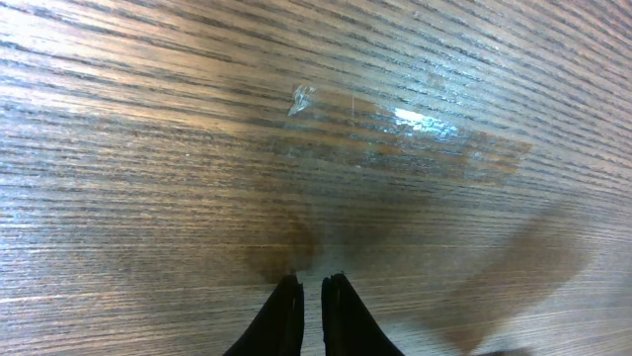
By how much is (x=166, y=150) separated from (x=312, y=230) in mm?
46

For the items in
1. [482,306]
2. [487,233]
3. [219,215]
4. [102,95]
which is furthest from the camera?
[482,306]

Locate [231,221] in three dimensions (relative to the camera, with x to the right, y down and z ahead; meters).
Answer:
(-0.022, 0.011, 0.083)

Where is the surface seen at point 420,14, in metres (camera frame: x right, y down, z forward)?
(0.025, -0.039, 0.076)

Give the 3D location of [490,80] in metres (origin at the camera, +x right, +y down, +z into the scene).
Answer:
(0.051, -0.029, 0.093)

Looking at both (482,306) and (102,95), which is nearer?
(102,95)

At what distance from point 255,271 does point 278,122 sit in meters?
0.045

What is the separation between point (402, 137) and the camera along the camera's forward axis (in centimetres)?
9.1

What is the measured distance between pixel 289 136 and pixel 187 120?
2.4 cm

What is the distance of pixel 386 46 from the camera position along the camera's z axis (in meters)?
0.077

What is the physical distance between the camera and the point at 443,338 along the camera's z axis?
0.157m

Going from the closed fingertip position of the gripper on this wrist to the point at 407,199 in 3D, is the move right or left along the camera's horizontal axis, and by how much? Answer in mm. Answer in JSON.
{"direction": "right", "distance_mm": 30}

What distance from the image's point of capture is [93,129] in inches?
2.45

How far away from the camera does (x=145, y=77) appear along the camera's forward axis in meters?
0.062

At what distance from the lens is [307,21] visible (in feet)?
0.222

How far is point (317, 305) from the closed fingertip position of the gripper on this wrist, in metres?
0.019

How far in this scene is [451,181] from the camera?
0.351ft

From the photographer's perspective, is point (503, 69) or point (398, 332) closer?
point (503, 69)

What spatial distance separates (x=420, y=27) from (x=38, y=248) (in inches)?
3.96

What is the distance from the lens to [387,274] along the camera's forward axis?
11.7cm

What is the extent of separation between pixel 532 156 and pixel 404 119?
63mm

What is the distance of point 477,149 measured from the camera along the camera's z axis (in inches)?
4.11

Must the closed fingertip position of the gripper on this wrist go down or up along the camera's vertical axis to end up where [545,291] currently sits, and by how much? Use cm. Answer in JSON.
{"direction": "down", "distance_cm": 2.8}

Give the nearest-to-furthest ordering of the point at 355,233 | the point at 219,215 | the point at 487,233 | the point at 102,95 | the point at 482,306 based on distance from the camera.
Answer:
the point at 102,95 → the point at 219,215 → the point at 355,233 → the point at 487,233 → the point at 482,306

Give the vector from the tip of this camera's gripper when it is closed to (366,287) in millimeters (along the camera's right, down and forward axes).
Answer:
(19, 5, 21)

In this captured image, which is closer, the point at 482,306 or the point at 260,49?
the point at 260,49

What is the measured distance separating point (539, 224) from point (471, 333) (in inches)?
2.69
